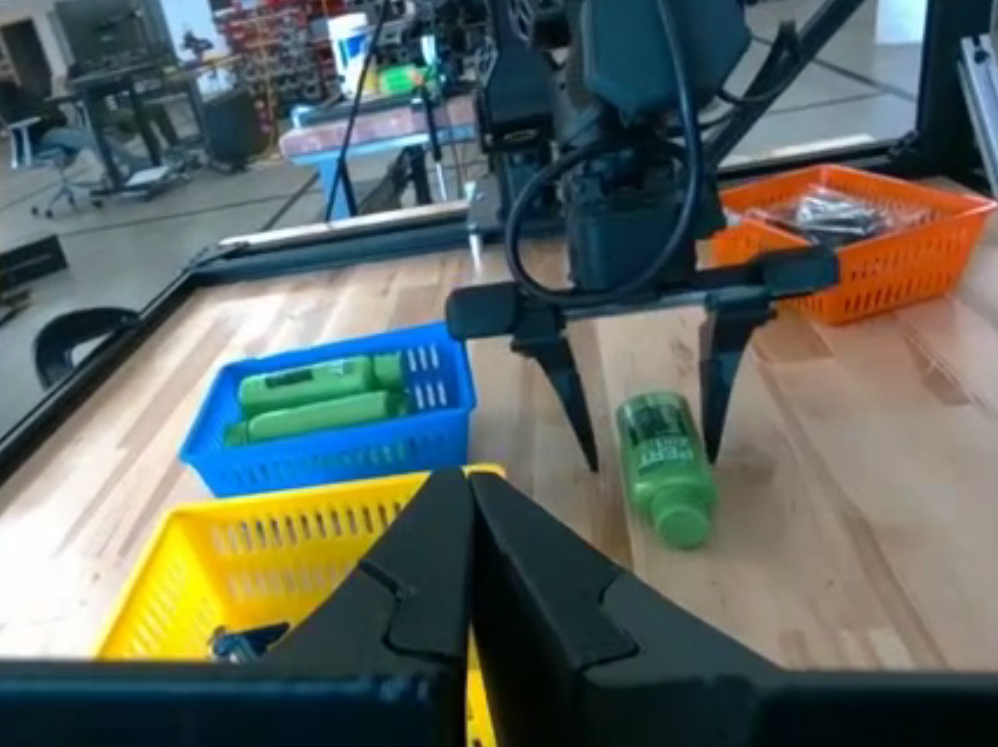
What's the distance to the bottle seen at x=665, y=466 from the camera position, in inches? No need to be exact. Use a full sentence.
In this image, the depth of the bottle seen at x=665, y=466 is roughly 14in.
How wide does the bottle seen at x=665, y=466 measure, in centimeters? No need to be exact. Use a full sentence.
In reality, the bottle seen at x=665, y=466 is 4cm wide.
